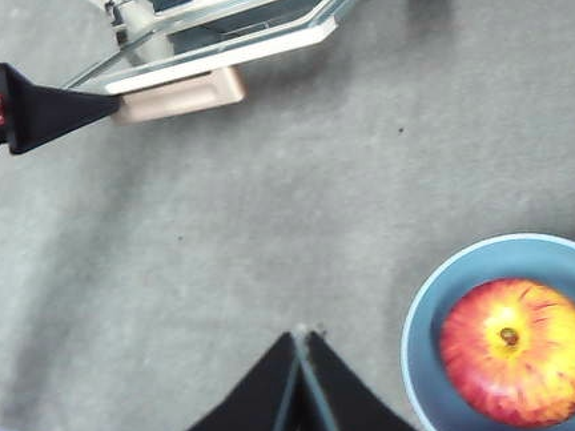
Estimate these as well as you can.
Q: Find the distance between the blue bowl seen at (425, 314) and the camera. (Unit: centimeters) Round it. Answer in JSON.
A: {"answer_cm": 34}
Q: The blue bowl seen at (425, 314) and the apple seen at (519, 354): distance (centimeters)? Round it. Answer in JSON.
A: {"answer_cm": 6}
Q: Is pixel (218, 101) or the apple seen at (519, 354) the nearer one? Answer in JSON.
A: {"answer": "apple seen at (519, 354)"}
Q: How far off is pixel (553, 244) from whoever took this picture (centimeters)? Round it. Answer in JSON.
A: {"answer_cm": 30}
